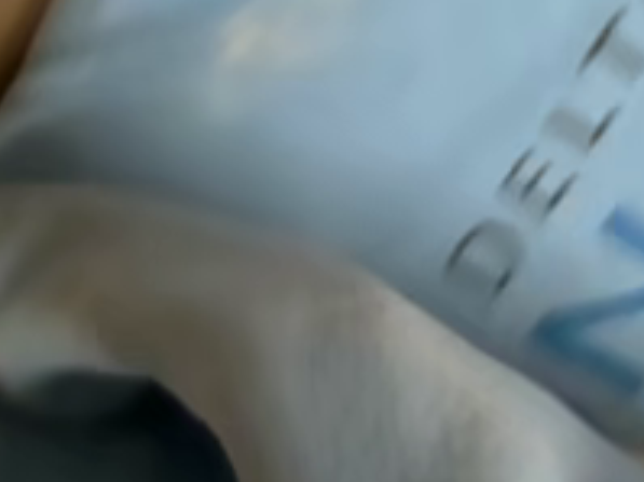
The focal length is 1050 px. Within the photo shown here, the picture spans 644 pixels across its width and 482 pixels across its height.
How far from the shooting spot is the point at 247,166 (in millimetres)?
201

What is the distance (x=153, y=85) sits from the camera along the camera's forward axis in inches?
7.52

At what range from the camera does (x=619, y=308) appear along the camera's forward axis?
228 millimetres

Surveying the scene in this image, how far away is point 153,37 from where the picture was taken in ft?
0.617

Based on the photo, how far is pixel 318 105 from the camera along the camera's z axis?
20.0cm

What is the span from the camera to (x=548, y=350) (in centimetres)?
22.8

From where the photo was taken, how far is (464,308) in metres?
0.220

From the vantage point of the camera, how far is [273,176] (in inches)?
7.98

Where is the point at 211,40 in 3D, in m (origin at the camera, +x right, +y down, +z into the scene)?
(-0.020, -0.036, 0.191)

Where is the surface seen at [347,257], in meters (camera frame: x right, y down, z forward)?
(0.005, 0.003, 0.212)

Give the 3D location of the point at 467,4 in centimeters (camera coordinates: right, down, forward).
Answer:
(2.7, -4.4, 19.9)

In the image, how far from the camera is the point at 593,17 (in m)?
0.204
